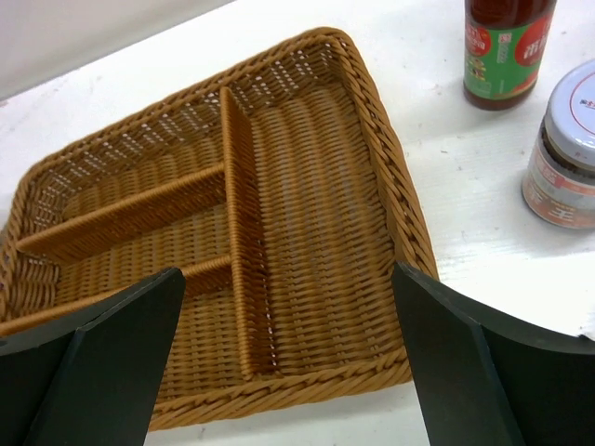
What's the range from the camera to the spot at pixel (400,365), in cm? A rough figure will do. Leave out the unit.
20

Determine whether the spot at pixel (214,370) is positioned farther from the camera than the spot at pixel (216,139). True or false?
false

How much is the distance from the spot at pixel (267,358) to the spot at pixel (400,365), in cm? A rough figure will do. Leave out the unit.
10

